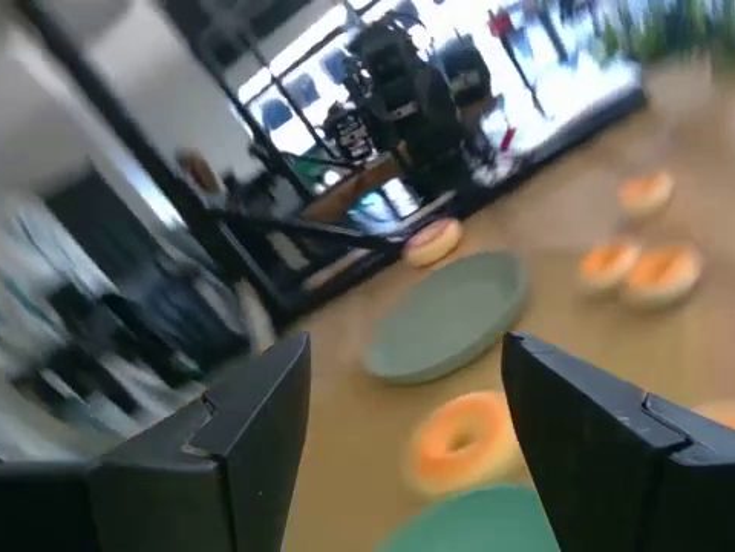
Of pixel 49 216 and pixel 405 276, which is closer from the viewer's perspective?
pixel 405 276

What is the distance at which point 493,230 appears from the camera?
25.14 inches

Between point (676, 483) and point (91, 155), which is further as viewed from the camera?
point (91, 155)

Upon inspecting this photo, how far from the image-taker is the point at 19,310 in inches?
94.40

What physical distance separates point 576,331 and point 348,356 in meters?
0.288

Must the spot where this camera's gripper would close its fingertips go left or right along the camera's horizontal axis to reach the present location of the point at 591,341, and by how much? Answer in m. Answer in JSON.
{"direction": "right", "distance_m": 0.150}

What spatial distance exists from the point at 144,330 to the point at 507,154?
0.652m

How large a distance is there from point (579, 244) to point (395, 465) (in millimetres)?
270

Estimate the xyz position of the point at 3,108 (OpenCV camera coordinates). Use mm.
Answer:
(-2624, -1210, 3570)

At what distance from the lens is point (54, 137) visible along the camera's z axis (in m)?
3.697

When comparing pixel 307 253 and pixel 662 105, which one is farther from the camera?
pixel 307 253

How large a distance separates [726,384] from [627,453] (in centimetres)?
25.7

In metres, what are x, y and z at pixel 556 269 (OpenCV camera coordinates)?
(0.177, -0.006, 0.464)

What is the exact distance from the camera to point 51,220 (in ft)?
10.434

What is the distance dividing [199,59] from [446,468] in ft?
13.012

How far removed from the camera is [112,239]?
3473mm

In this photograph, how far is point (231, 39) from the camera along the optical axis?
360.7cm

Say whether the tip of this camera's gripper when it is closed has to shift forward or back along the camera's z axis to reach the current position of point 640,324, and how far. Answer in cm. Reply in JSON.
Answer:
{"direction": "forward", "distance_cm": 23.0}

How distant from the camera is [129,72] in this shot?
13.273 feet

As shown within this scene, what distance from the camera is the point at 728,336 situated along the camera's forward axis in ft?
0.946

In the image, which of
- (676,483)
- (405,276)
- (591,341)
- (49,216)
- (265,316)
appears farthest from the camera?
(49,216)

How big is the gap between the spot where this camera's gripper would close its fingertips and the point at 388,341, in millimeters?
427

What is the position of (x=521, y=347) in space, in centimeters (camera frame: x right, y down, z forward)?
(3.0, 1.4, 9.6)

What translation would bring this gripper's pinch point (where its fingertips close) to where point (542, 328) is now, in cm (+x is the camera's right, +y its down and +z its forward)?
(13.1, 2.5, 29.5)

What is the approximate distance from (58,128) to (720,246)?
14.413 ft

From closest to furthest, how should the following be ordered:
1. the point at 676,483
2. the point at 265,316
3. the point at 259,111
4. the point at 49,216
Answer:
the point at 676,483, the point at 265,316, the point at 49,216, the point at 259,111

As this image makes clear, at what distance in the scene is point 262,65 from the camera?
3647mm
